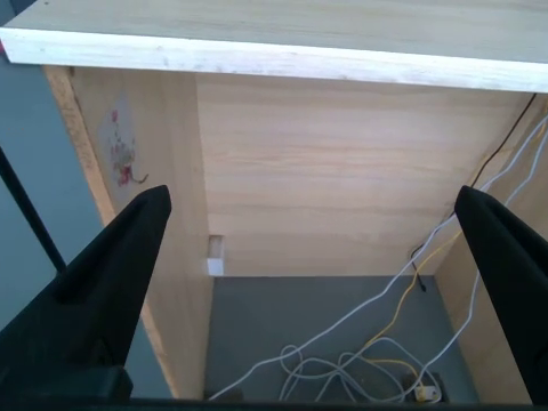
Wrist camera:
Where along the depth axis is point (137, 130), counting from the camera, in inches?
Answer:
about 14.5 inches
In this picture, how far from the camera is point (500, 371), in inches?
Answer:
about 38.2 inches
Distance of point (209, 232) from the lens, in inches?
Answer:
about 42.0 inches
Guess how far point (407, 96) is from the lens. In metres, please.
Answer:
about 0.805 metres
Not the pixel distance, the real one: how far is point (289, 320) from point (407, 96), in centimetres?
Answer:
about 72.3 centimetres
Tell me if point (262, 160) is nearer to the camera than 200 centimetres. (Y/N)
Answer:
Y
